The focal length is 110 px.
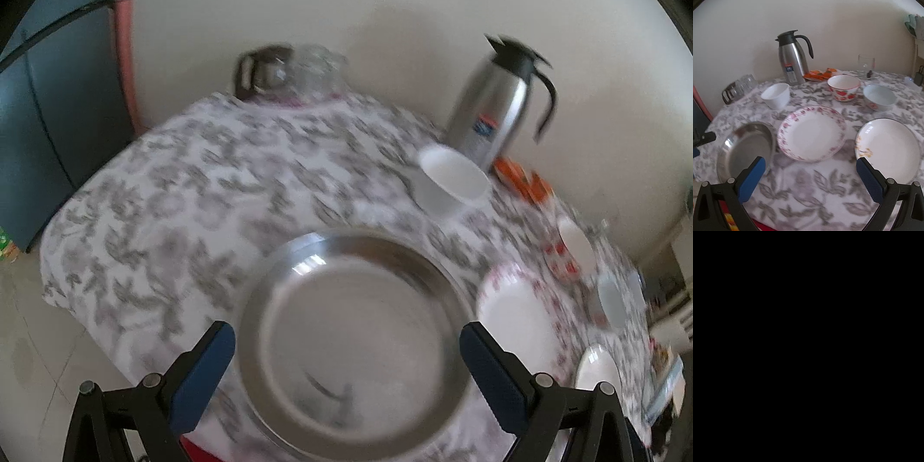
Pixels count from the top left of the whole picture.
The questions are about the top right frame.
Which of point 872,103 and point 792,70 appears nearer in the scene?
point 872,103

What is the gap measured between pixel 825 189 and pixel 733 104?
69.2 cm

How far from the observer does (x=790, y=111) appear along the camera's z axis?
0.382 metres

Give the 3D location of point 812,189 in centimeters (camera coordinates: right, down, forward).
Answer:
(0.8, 14.8, 18.4)

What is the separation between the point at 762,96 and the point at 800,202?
0.380 metres

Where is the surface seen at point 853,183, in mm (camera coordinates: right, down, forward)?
(91, 134, 174)

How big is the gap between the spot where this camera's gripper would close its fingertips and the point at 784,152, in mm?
128

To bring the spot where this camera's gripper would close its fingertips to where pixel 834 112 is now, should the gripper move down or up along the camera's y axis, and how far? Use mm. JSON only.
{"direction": "up", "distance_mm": 57}

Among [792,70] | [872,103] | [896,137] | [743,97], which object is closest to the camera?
[896,137]

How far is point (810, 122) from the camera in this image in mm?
319

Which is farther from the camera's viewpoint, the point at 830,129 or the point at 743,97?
the point at 743,97

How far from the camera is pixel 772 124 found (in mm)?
353

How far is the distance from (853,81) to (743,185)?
415 mm

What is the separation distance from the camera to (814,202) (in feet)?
0.533

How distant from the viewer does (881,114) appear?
28.7cm

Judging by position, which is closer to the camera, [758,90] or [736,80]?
[758,90]

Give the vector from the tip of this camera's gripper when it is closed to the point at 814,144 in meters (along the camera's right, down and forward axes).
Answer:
(0.011, 0.023, 0.137)

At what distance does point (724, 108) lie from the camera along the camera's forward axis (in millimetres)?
596

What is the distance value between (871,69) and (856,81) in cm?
16.2

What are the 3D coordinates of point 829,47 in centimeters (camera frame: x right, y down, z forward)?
(11.8, -39.0, 52.3)

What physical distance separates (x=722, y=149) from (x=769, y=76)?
56.9cm

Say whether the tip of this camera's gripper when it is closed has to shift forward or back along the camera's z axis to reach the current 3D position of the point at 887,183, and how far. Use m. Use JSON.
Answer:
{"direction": "back", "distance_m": 0.074}

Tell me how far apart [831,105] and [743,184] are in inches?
13.29

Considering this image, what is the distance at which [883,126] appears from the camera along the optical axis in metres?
0.238

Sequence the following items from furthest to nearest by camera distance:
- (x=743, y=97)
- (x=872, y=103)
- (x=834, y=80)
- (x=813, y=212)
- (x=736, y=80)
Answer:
1. (x=736, y=80)
2. (x=743, y=97)
3. (x=834, y=80)
4. (x=872, y=103)
5. (x=813, y=212)

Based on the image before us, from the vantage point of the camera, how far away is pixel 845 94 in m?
0.329

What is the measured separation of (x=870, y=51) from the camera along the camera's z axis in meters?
0.479
